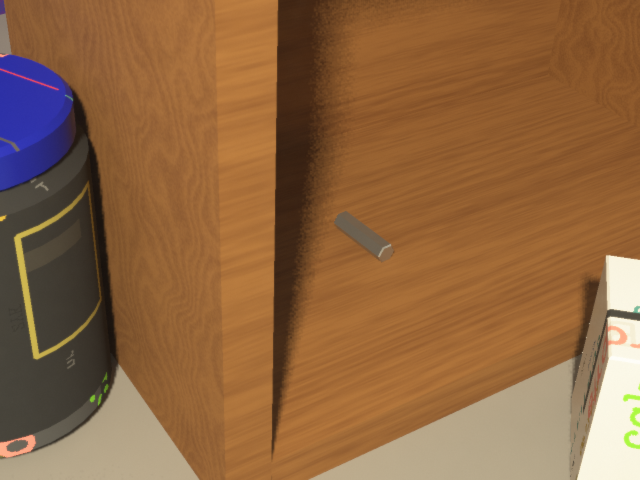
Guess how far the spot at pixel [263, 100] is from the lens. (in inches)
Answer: 10.7 inches
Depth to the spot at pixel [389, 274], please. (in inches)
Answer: 17.5 inches
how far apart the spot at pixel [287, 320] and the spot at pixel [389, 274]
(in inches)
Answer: 2.1 inches
